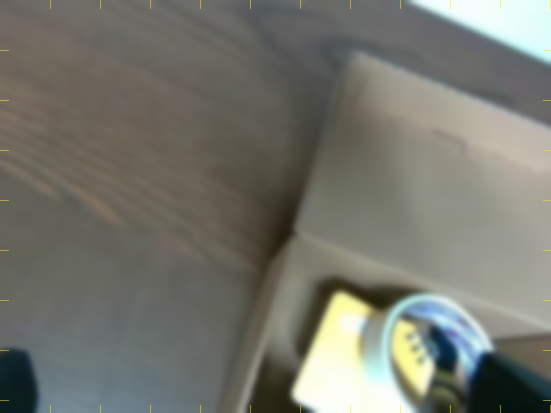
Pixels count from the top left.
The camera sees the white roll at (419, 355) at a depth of 29 cm.
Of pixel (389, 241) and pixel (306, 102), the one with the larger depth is pixel (306, 102).
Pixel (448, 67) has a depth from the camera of 50 cm.
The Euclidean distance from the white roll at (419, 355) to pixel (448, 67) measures 32 cm.
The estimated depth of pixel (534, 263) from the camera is 33 cm.
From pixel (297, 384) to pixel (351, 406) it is 3 cm.
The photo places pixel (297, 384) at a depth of 27 cm.
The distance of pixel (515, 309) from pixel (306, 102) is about 25 cm.
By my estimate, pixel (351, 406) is 27 cm from the camera.
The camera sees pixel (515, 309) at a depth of 31 cm.
